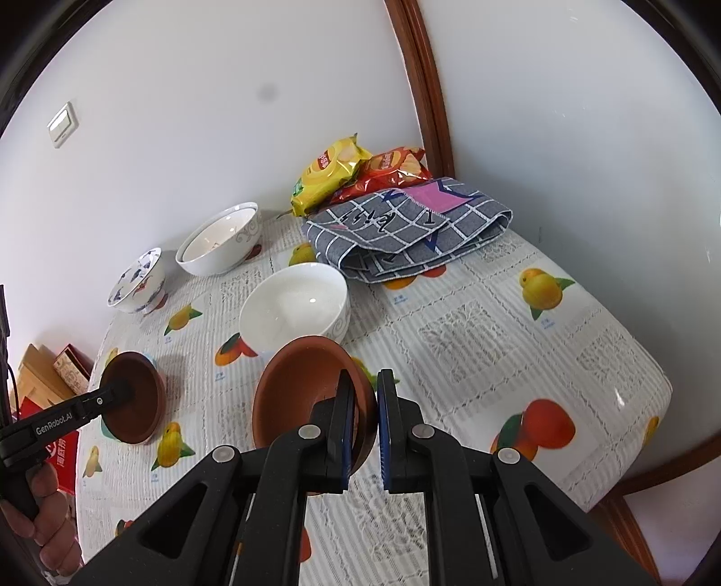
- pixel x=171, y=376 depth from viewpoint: 32.9 cm
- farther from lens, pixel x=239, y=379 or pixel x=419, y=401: Pixel x=239, y=379
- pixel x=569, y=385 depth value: 19.9 cm
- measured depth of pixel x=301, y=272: 31.7 cm
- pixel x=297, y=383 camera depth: 12.7 cm
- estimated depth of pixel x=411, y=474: 6.6 cm
